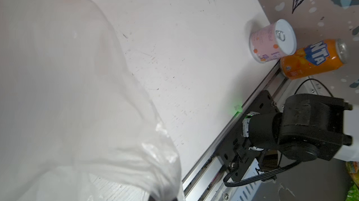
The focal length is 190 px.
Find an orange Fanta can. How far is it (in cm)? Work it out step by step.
Location: (313, 59)
Endpoints: (309, 45), (318, 74)
Span in pixels = √((318 − 309)² + (74 − 45)²) = 30 px
Real span ≈ 6.4 cm
Depth = focal length × real span ÷ span in pixels = 190 × 6.4 ÷ 30 = 40.5 cm
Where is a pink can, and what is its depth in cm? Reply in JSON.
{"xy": [272, 42], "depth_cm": 39.6}
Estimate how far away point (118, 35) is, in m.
0.29
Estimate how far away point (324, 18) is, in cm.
45.1
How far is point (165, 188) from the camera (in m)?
0.09
